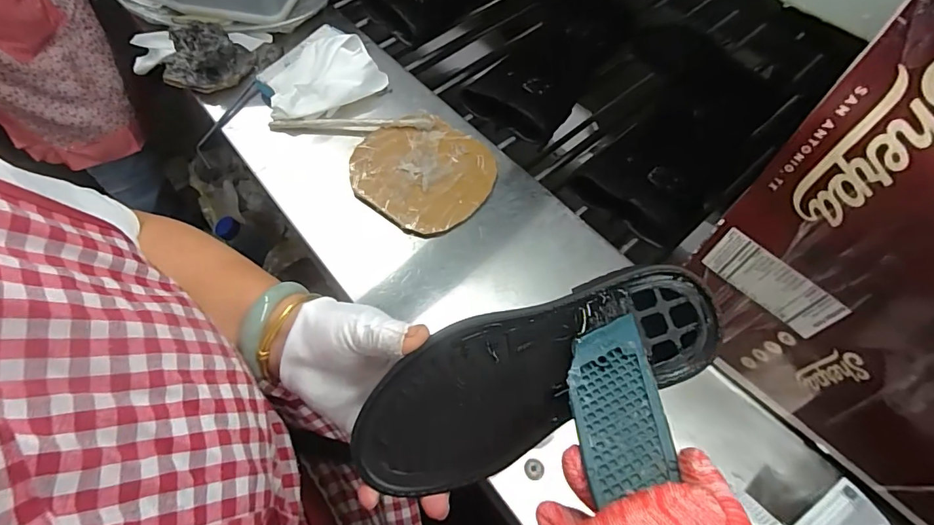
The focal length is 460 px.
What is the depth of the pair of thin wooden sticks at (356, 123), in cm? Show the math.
Endpoints: (270, 127), (443, 122)
True size ≈ 20.8 cm
Size in the image = sqrt((443 - 270)^2 + (127 - 122)^2) = 173 px
Depth = focal length * true size / size in the image = 460 * 20.8 / 173 = 55.3 cm
